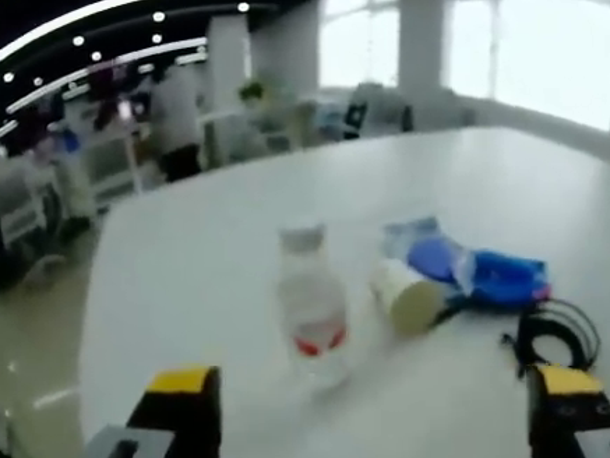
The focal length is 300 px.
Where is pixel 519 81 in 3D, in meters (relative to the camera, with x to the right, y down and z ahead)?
(1.760, -1.344, 1.838)

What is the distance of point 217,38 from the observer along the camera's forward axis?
4.555 m

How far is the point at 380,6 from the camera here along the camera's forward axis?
9.549 feet

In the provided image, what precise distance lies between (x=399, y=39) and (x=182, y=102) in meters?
2.433

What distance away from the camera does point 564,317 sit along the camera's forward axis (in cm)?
27.3

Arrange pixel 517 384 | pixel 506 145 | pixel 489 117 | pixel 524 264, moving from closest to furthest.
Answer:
pixel 517 384, pixel 524 264, pixel 506 145, pixel 489 117

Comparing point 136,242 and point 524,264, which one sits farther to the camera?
point 136,242

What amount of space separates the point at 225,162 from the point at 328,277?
9.926 ft

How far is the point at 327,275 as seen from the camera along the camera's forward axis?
8.80 inches

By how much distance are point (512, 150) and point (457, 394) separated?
4.382ft

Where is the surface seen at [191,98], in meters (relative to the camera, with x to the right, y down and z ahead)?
(-1.023, -1.109, 2.267)

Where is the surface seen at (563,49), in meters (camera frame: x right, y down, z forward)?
(1.922, -1.533, 1.356)

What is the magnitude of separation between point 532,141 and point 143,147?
3.016 meters

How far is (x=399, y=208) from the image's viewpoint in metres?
0.618

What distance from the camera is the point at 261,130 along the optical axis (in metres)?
2.984

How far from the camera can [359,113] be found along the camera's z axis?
2482 mm

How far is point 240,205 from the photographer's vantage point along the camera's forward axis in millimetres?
707

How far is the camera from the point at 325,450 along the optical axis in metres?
0.209

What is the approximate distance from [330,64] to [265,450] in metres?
4.739

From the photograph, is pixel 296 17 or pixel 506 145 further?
pixel 296 17

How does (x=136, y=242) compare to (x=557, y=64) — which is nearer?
(x=136, y=242)

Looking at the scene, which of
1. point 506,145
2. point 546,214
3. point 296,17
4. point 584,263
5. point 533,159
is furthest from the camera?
point 296,17

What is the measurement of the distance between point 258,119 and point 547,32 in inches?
115.14
